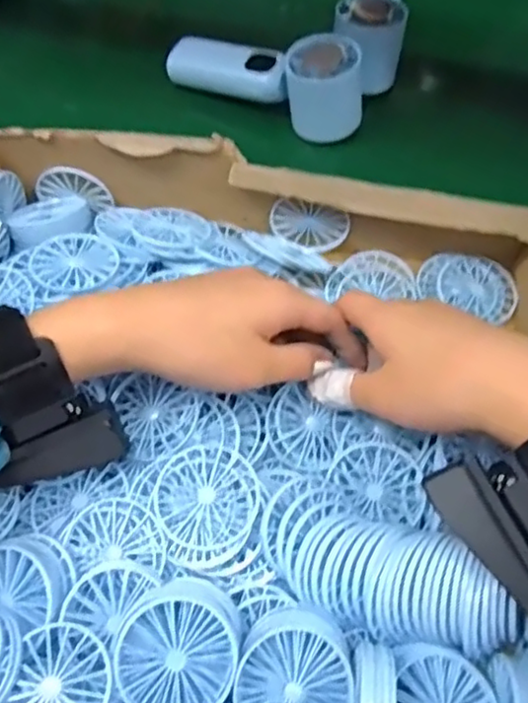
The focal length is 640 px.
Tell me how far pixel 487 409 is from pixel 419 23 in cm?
71.4

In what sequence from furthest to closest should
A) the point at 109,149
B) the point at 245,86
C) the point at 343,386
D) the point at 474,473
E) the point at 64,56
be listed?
the point at 64,56
the point at 245,86
the point at 109,149
the point at 343,386
the point at 474,473

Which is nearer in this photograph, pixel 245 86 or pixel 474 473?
pixel 474 473

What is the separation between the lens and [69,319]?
0.286 m

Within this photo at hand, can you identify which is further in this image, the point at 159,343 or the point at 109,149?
the point at 109,149

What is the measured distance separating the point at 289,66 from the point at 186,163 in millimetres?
143

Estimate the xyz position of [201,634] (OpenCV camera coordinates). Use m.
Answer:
(-0.027, 0.120, 0.273)

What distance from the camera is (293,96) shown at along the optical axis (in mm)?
483

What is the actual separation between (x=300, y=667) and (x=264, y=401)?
137 mm

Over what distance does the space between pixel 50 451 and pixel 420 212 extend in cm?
25.0

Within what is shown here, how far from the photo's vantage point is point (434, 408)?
10.98 inches

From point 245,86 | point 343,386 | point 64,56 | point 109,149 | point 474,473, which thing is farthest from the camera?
point 64,56

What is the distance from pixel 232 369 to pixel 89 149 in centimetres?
18.6

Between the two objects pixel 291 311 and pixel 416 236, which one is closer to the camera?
pixel 291 311

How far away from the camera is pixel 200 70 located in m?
0.506

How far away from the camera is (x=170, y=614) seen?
0.897 feet

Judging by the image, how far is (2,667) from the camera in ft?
0.867

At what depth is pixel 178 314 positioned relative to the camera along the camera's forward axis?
0.962 feet

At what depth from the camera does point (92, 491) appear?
0.328 m

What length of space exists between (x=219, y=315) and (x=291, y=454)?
0.096m

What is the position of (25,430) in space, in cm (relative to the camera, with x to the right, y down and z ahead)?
(-11.1, 3.7, 29.6)

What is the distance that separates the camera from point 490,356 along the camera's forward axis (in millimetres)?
263

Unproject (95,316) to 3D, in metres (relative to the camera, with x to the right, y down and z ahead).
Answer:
(-0.075, -0.016, 0.286)
